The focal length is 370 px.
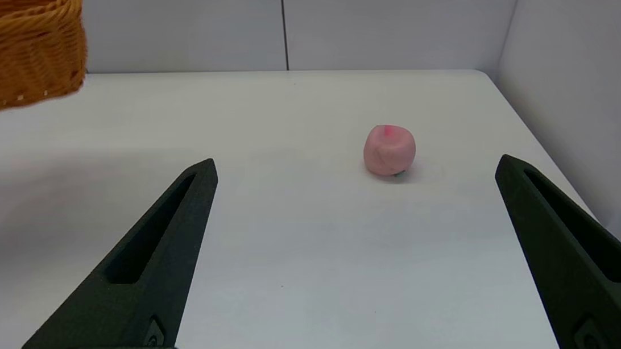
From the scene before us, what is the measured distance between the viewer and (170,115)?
56.8cm

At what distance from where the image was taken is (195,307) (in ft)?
0.961

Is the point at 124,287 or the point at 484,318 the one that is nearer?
the point at 124,287

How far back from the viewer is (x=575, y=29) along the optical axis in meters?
0.439

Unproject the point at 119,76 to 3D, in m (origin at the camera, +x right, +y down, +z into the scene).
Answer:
(-0.361, -0.185, 0.707)

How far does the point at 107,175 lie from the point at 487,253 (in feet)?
1.398

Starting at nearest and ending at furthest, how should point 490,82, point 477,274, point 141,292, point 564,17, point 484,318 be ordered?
point 141,292 → point 484,318 → point 477,274 → point 564,17 → point 490,82

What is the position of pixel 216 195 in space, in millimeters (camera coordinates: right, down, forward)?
(-100, 23, 398)

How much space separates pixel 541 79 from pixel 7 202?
2.275 feet

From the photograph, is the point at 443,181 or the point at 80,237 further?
the point at 443,181

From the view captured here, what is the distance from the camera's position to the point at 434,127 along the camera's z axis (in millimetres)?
501

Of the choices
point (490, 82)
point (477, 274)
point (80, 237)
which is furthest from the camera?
point (490, 82)

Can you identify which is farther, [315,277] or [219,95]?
[219,95]

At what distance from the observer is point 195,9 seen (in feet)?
2.051

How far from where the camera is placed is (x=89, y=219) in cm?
38.5

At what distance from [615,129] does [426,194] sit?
0.206m

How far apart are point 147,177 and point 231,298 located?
215 millimetres

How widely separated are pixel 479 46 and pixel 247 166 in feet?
1.534

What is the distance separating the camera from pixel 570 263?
0.271 ft

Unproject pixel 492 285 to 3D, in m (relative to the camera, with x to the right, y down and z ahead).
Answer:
(0.149, 0.091, 0.293)

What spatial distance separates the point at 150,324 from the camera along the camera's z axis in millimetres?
76

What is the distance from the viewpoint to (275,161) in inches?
17.84

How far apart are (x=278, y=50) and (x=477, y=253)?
0.491 m
